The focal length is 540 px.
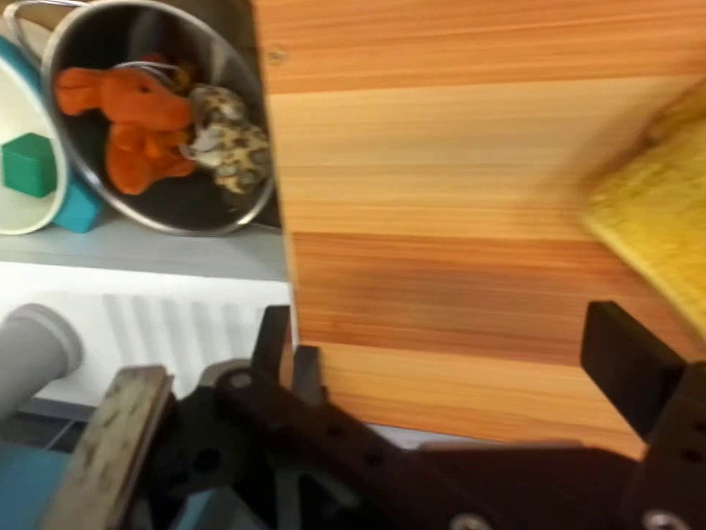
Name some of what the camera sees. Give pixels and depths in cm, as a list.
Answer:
- spotted toy (234, 148): 30.0 cm
- grey faucet (5, 368): 27.9 cm
- green block (29, 165): 34.0 cm
- wooden countertop (426, 161): 20.9 cm
- dark metal pot (182, 214): 30.7 cm
- orange plush toy (137, 103): 27.8 cm

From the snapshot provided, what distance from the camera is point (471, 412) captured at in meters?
0.259

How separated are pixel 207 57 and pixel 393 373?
0.644 ft

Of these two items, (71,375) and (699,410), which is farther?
(71,375)

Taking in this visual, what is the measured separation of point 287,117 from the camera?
0.216m

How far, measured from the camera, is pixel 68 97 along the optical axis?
27.7 centimetres

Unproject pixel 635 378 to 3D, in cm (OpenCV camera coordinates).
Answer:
(6.7, 2.7, 12.8)

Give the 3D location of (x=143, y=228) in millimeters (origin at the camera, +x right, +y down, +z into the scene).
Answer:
(-125, -22, 321)

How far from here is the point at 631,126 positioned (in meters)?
0.182

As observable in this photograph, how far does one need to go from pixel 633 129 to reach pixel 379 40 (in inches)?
3.65

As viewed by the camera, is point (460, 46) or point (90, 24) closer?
point (460, 46)

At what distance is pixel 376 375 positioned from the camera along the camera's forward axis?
0.871 feet

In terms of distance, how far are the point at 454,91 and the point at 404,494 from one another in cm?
15.5

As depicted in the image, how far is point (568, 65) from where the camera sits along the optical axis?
179 millimetres

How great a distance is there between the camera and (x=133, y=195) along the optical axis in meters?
0.310

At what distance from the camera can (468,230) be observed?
0.712ft

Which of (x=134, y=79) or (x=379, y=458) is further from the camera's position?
(x=134, y=79)

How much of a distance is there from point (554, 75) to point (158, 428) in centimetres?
16.2
